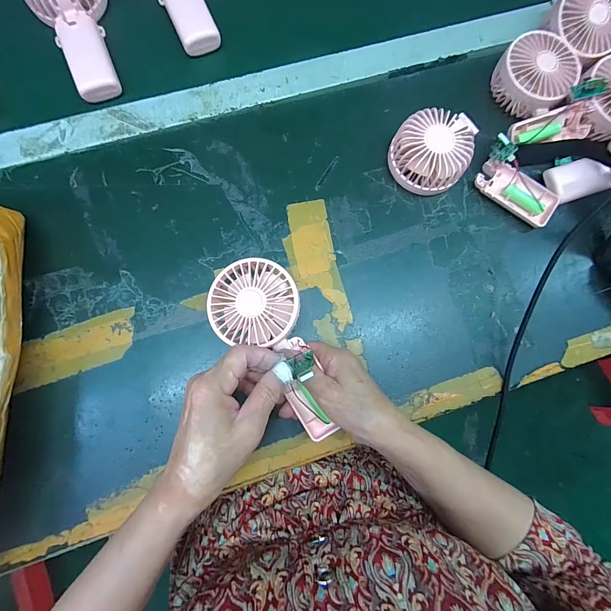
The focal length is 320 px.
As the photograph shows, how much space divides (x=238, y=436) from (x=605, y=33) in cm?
60.7

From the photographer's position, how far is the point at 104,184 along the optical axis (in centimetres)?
36.0

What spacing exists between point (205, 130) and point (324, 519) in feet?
1.39

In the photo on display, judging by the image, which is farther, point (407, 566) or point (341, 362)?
point (341, 362)

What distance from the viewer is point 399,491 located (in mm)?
335

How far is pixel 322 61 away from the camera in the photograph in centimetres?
39.4

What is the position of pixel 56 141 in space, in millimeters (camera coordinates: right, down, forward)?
(-278, -183, 360)

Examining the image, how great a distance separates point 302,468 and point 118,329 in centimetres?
24.2

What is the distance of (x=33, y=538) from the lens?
305 mm

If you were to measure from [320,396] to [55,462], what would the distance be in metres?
0.27

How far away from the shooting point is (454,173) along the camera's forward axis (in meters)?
0.35

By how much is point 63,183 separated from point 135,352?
0.21 meters

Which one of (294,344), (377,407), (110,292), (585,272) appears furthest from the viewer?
(585,272)

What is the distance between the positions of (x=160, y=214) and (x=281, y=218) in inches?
5.34

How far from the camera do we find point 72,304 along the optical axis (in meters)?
0.34

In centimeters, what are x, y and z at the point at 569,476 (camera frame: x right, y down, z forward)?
(101.9, 65.8, 124.5)

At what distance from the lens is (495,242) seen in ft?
1.24

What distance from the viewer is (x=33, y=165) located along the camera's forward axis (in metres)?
0.36

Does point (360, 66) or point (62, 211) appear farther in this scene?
point (360, 66)

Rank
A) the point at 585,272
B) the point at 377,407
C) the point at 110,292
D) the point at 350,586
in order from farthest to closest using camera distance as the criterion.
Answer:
the point at 585,272 > the point at 110,292 > the point at 377,407 > the point at 350,586

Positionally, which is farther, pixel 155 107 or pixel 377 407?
pixel 155 107

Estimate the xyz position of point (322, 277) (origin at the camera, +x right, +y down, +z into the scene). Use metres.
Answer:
(0.019, -0.031, 0.358)

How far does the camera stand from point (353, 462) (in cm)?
35.6
